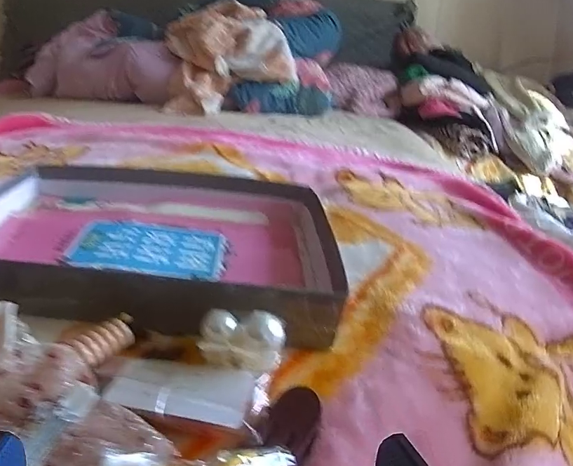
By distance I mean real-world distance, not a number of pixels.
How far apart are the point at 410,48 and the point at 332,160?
1476mm

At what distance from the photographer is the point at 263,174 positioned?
607 mm

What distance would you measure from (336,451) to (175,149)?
570mm

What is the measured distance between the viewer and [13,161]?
56.5 cm

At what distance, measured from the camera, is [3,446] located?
79mm

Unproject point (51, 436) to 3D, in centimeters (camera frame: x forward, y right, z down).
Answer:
(13.3, -8.8, 7.6)

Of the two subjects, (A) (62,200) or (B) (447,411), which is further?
(A) (62,200)

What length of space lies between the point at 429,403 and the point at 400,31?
213.1 cm

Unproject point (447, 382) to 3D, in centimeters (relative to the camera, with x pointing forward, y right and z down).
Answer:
(24.2, 10.3, 8.5)

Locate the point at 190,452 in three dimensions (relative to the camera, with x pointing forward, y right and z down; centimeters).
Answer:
(17.8, -4.3, 10.1)

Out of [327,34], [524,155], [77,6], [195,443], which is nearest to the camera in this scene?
[195,443]

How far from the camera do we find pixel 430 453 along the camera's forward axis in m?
0.19

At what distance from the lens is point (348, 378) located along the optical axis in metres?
0.24

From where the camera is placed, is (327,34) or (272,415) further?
(327,34)

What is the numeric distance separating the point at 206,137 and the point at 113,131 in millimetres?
167

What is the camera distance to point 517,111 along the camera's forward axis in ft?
5.16

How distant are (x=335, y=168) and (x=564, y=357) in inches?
17.65

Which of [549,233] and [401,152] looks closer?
[401,152]

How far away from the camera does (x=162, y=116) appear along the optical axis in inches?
43.03

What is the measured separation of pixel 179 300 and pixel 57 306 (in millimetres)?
79

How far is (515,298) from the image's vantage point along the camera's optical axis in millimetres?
383

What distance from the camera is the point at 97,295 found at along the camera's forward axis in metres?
0.23

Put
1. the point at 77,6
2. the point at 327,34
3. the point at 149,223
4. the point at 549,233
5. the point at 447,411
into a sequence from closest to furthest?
the point at 447,411
the point at 149,223
the point at 549,233
the point at 327,34
the point at 77,6
